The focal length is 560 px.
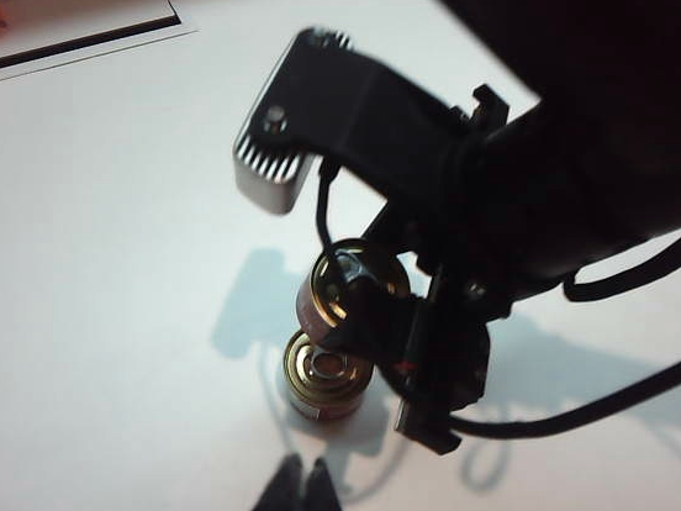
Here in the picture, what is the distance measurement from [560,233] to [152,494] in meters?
0.27

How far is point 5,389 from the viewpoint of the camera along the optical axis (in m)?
0.35

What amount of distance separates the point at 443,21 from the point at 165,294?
0.39m

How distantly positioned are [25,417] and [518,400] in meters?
0.31

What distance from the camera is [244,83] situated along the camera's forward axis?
0.51 m

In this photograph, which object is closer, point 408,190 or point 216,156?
point 408,190

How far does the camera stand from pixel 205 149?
0.46 m

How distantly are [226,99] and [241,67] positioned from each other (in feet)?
0.14

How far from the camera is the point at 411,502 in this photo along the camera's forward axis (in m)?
0.33

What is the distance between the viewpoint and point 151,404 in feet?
1.16

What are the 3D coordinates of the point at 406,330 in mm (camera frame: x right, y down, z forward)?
(25, 28, 211)

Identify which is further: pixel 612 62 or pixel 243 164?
pixel 243 164

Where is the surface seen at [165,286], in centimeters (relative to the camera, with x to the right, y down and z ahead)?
(-12.2, 2.2, 39.6)

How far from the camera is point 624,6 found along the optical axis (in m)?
0.11

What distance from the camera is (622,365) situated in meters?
0.38

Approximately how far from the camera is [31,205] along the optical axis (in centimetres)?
42.5

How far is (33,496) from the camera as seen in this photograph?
1.060 ft

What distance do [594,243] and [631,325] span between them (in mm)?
271

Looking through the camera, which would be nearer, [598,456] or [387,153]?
[387,153]

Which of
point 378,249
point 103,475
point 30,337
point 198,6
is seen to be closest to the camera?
point 378,249

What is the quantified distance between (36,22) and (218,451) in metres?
0.44

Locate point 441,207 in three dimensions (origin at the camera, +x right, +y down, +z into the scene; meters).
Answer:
(0.034, -0.016, 0.189)

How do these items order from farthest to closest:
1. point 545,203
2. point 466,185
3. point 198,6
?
point 198,6
point 466,185
point 545,203
